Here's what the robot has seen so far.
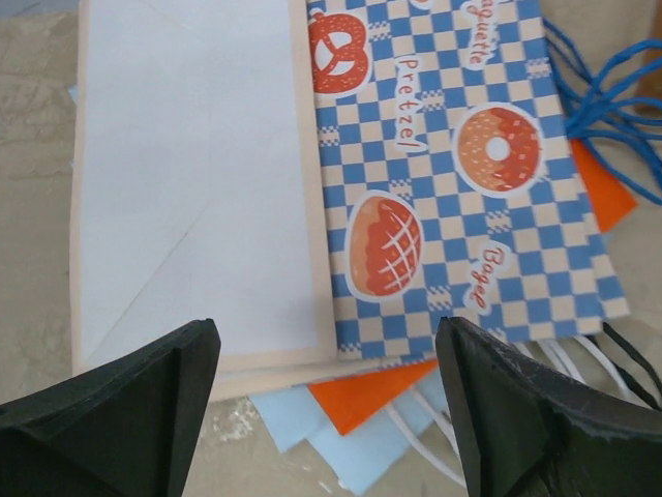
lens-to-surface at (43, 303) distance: 10.7 inches.
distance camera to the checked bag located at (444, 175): 9.1 inches.
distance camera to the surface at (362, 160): 9.5 inches.
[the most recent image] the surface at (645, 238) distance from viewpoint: 9.9 inches.
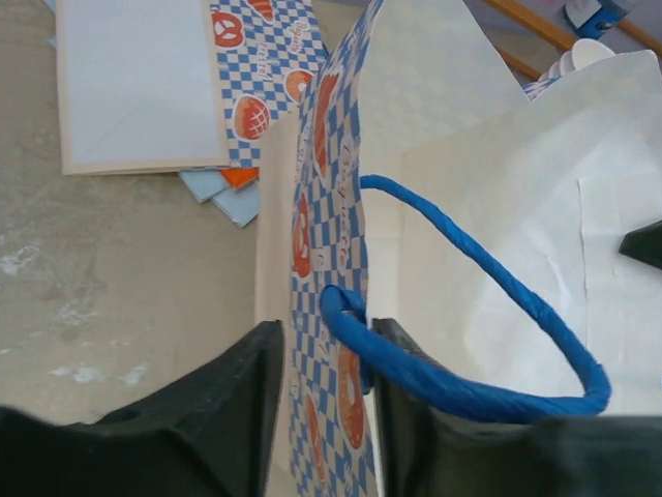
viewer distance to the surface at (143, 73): 18.0 inches.
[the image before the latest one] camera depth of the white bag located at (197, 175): 10.1 inches.
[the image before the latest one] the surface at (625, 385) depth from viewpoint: 9.1 inches.
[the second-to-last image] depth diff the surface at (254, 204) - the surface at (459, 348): 4.7 inches.
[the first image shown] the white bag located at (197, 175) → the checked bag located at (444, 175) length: 5.4 inches.
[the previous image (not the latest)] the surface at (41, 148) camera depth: 11.5 inches.
